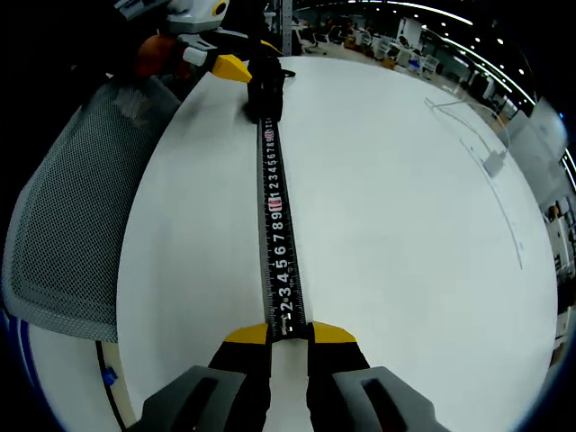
Input: Which is the more faraway one, the case at pixel [264, 85] or the black blade at pixel [272, 207]?
Output: the case
Input: Checking: how far is the case at pixel [264, 85] from the black blade at pixel [272, 207]?
Output: about 16.9 centimeters
Input: So how far away from us is the surface at [150, 280] in this picture?
Output: about 13.4 centimeters
Input: How far from the camera would you say the surface at [413, 172] is?
Output: about 18.8 centimeters
Input: What's nearer the camera in this picture, the surface at [337, 121] or the surface at [168, 292]?
Output: the surface at [168, 292]
Input: Report the depth value at the surface at [283, 358].
Output: about 11.4 centimeters
Input: Give me the range from the camera to the surface at [328, 310].
Output: about 12.9 centimeters
Input: What is the depth value of the surface at [224, 267]?
Output: about 14.2 centimeters
